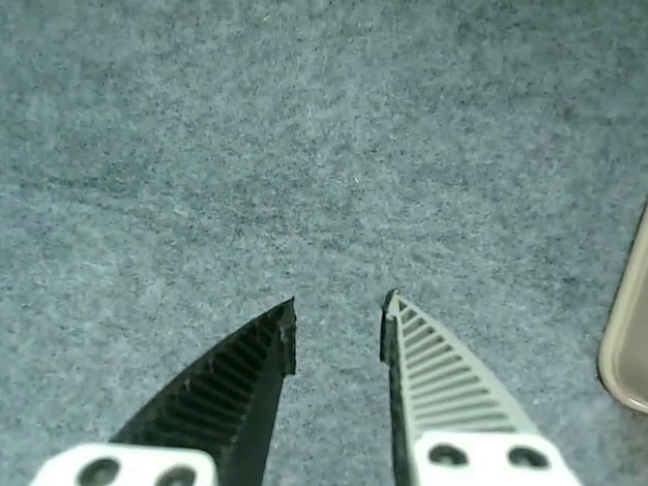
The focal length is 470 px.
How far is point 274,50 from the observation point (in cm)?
18.1

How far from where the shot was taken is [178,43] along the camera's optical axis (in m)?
0.181

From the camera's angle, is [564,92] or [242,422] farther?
[564,92]

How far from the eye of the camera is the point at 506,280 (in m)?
0.180

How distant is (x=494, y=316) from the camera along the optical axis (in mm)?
179

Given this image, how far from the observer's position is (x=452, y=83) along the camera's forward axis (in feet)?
0.594

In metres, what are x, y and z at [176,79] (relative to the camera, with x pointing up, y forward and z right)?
(0.063, 0.181, -0.057)

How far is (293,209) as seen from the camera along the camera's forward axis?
180 millimetres

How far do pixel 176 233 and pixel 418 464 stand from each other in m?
0.135

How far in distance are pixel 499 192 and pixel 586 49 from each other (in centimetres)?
6.5

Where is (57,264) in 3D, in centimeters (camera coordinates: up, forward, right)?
(-0.8, 17.9, -10.2)

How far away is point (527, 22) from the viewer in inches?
7.15

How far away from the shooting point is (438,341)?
0.349 ft

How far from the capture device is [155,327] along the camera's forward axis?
0.179 meters

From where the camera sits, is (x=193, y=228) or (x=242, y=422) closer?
(x=242, y=422)

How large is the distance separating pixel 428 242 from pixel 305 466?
0.097 m

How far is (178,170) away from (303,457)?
120 millimetres

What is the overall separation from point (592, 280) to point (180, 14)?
18.8 cm

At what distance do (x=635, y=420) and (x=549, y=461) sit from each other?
14.0cm

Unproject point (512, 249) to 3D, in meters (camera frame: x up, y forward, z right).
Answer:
(-0.003, 0.180, 0.072)
